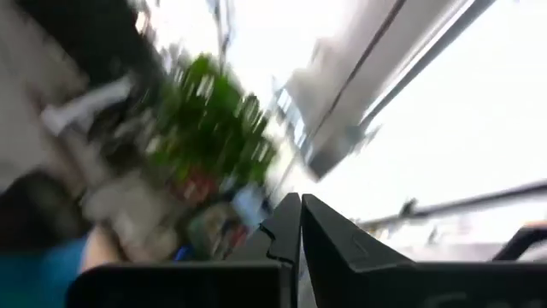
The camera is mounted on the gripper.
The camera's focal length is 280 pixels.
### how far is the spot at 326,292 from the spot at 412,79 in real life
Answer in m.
1.333 m

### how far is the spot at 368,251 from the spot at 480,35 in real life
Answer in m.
1.202 m

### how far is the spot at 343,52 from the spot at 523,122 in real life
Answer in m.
0.811 m

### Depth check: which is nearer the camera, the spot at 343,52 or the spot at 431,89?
the spot at 431,89

